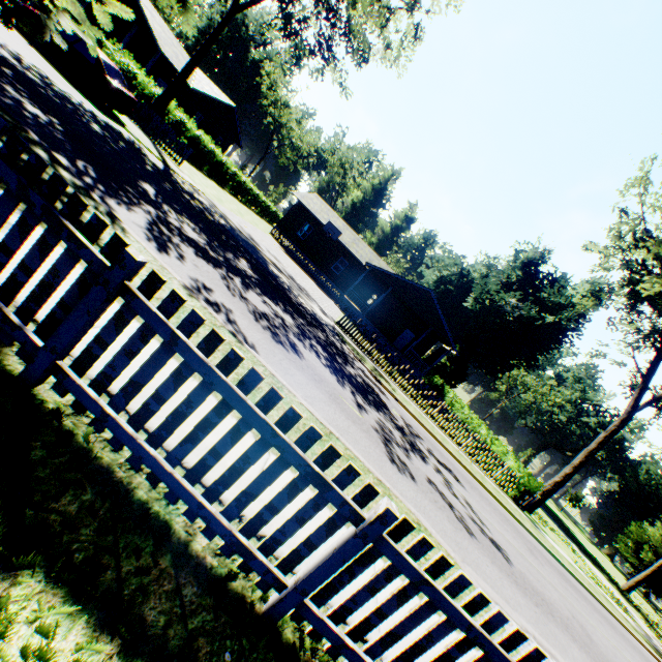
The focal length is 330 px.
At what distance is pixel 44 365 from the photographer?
237 cm

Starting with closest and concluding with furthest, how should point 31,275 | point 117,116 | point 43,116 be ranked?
point 31,275
point 43,116
point 117,116

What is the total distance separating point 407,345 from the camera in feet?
112

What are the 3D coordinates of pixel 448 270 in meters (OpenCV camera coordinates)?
(15.96, -8.23, 45.00)

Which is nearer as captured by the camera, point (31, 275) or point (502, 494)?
point (31, 275)

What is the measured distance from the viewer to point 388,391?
14.9 meters

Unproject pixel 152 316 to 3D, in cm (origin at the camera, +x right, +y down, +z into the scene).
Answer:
(-125, -10, 231)

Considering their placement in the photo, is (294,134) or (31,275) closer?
(31,275)

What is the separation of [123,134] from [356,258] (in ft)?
72.5

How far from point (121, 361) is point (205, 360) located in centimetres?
65

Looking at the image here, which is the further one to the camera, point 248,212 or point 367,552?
point 248,212

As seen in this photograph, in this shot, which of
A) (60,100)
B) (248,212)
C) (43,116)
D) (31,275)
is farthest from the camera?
(248,212)

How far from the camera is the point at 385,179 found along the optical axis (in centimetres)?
6444

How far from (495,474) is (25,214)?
2176 cm

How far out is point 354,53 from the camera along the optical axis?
64.0 feet

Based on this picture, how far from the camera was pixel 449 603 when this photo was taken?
93.8 inches

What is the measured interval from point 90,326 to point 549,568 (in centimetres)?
1663

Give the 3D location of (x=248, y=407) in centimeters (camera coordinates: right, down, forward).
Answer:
(-58, 54, 233)

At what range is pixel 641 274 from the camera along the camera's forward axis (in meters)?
19.6

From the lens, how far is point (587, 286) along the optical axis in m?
36.6

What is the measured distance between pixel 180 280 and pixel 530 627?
362 inches

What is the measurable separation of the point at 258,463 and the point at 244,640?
5.10ft

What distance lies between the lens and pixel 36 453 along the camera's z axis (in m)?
2.14
